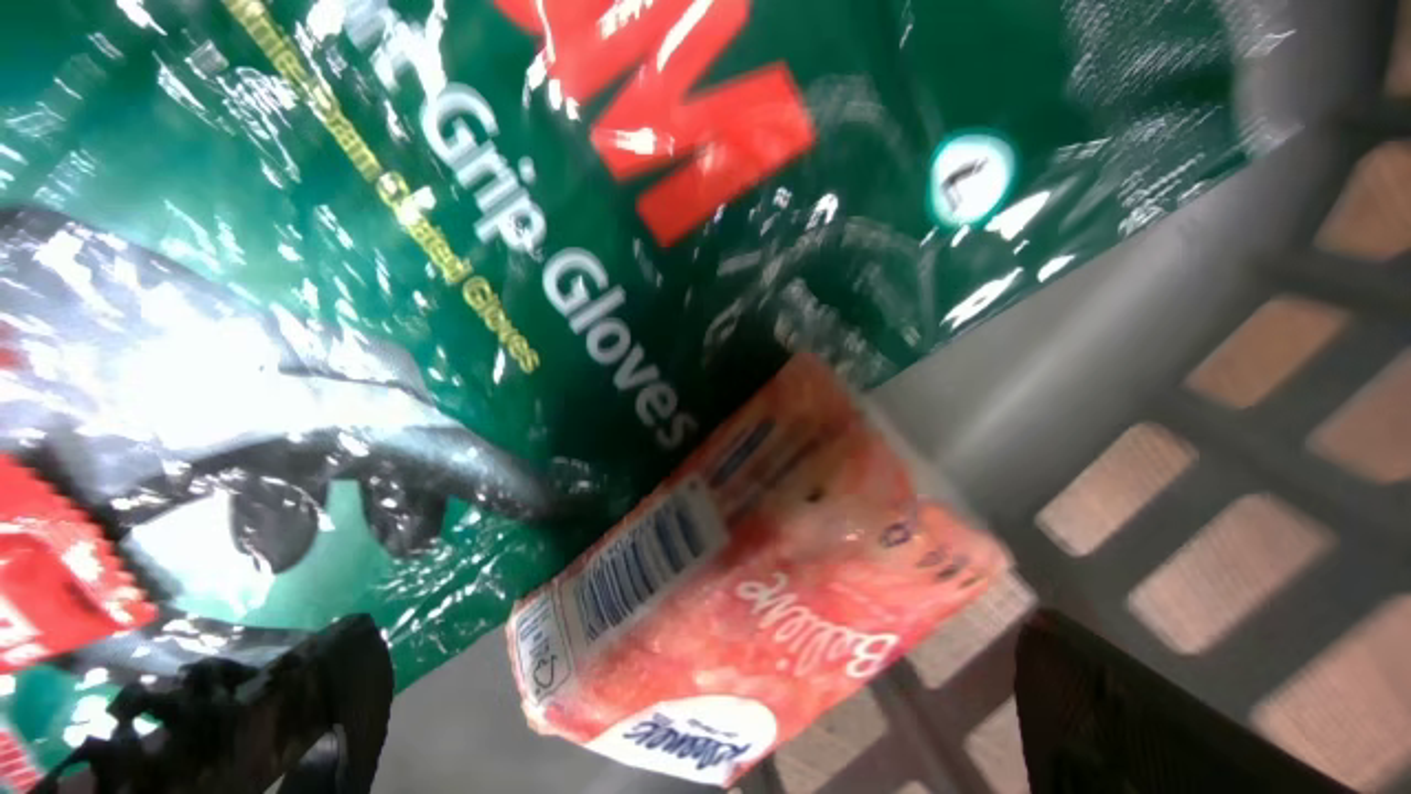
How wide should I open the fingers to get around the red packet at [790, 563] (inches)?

approximately 1.7 inches

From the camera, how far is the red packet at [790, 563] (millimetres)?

approximately 102 millimetres

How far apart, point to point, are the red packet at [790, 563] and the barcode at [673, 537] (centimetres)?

approximately 1.9 centimetres

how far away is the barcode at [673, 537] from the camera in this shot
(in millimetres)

approximately 111 millimetres

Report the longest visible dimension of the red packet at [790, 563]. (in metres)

approximately 0.065 metres

